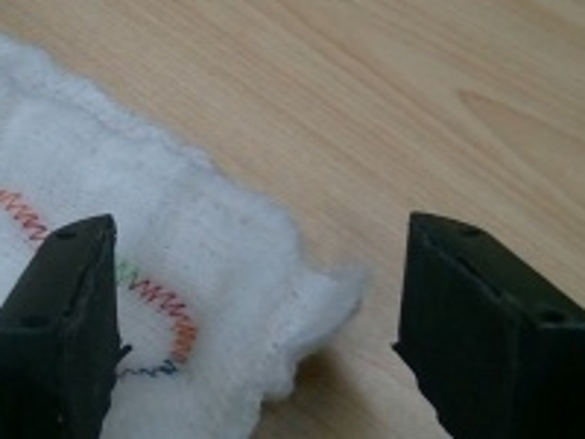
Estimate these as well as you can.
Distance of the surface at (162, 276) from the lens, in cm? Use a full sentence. From the viewpoint of this photo, the surface at (162, 276) is 10.3 cm away.
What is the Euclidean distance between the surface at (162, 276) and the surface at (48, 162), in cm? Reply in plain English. Straight-line distance, the surface at (162, 276) to the surface at (48, 162): 3.1 cm.
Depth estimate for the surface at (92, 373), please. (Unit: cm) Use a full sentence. Seen from the camera, the surface at (92, 373) lies at a depth of 7.5 cm.
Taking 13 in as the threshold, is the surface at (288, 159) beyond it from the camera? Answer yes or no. No
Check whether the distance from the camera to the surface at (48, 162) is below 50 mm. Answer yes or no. No
